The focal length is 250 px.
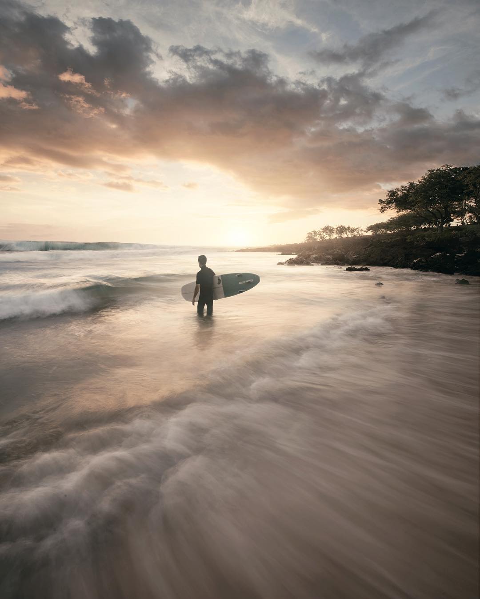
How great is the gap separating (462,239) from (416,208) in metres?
14.3

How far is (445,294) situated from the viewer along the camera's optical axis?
1318 centimetres

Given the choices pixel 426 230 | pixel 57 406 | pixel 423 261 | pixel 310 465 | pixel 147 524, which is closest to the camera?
pixel 147 524

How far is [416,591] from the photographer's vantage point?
1560 millimetres

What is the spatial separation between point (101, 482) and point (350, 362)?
4.45 meters

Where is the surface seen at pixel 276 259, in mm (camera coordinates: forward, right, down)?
(57750, 8413, -9280)

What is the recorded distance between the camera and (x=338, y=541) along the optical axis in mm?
1865

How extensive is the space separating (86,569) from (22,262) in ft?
119

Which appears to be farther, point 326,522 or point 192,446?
point 192,446

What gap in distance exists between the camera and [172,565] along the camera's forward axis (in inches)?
68.7

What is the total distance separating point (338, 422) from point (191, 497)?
1978 millimetres

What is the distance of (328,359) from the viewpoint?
17.5ft

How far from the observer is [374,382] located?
13.9ft

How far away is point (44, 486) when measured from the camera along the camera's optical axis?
2.29m

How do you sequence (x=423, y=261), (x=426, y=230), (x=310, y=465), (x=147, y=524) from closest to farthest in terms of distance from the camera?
(x=147, y=524) < (x=310, y=465) < (x=423, y=261) < (x=426, y=230)

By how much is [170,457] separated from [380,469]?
2.11 metres

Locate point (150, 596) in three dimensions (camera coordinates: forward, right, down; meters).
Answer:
(1.57, -0.56, 1.86)

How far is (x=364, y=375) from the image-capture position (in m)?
4.49

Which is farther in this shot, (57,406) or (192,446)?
(57,406)

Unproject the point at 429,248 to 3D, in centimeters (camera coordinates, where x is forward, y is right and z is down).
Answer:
(2986, 2249, -606)

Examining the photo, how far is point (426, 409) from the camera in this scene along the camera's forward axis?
136 inches

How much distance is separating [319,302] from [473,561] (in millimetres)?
10669

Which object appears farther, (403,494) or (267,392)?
(267,392)
